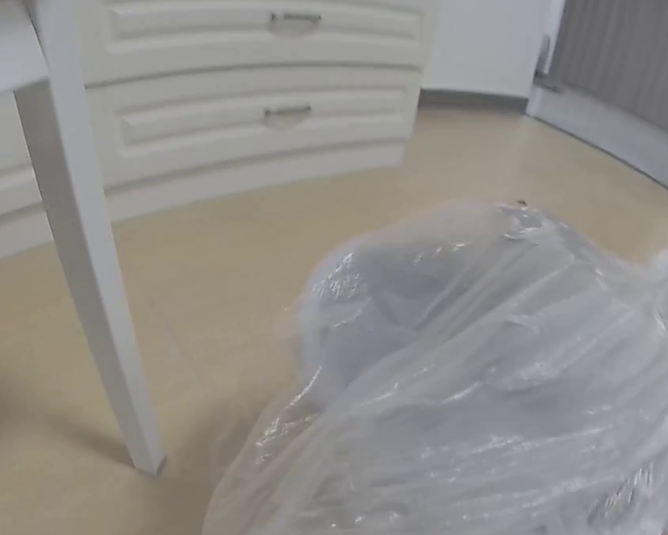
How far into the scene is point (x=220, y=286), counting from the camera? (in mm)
601 mm
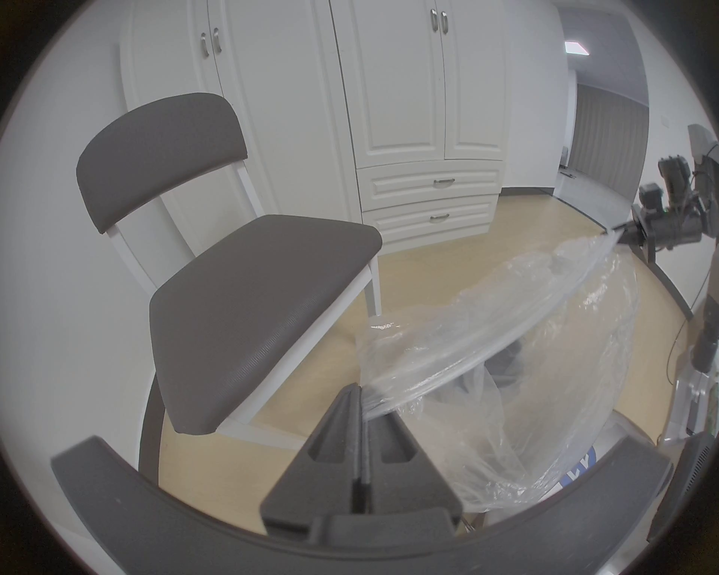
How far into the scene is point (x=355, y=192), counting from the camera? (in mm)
740 mm
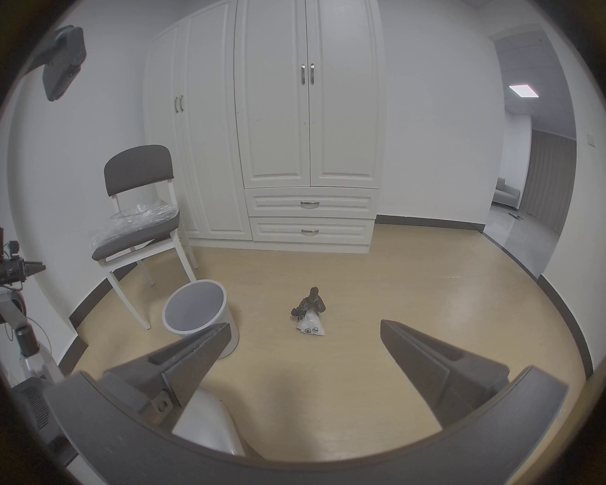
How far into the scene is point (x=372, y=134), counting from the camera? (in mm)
705 mm
